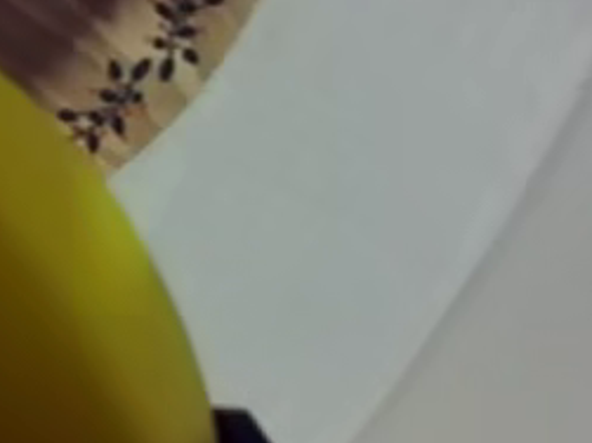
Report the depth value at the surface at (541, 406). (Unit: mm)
It's about 444 mm away.
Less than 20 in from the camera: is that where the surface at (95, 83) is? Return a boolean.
true
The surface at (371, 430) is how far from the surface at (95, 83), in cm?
About 26.4 cm apart.
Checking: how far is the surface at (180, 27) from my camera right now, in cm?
The camera is 31.2 cm from the surface at (180, 27).
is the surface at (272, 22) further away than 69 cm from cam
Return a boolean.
false
